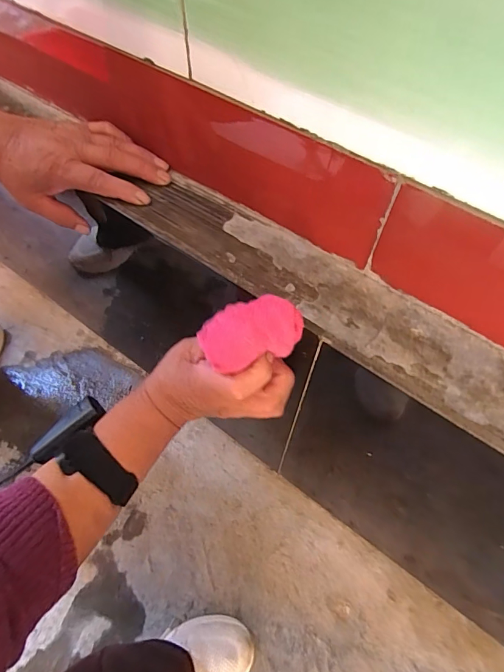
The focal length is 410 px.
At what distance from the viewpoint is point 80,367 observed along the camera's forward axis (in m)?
0.764

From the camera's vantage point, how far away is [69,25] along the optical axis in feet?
1.173

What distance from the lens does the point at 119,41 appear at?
0.336 meters

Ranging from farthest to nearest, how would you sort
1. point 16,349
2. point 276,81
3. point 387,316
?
point 16,349 → point 387,316 → point 276,81

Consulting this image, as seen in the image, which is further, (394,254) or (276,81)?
(394,254)

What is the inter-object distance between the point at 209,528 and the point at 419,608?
0.321 m

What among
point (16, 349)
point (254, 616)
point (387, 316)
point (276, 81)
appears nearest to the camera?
point (276, 81)

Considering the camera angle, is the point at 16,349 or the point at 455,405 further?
the point at 16,349

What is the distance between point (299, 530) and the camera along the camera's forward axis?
2.080 ft

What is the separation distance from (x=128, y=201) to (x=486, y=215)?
0.286 m

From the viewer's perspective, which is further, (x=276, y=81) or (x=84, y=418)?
(x=84, y=418)

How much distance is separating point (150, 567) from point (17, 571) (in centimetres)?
37.6

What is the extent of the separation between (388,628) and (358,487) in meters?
0.188

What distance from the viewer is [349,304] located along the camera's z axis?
0.326m

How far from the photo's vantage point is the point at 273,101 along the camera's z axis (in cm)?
28.6

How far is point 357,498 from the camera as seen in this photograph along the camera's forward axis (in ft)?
2.167

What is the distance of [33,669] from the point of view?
0.531 meters

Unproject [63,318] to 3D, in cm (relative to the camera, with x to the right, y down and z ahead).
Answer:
(-37.9, -3.6, 82.4)

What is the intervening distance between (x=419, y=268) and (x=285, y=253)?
113 mm

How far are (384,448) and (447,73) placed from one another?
612mm

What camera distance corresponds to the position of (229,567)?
0.608 m

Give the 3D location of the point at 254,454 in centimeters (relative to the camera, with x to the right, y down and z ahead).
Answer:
(0.4, 20.0, 69.5)

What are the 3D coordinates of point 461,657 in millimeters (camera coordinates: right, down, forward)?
(282, 434, 556)
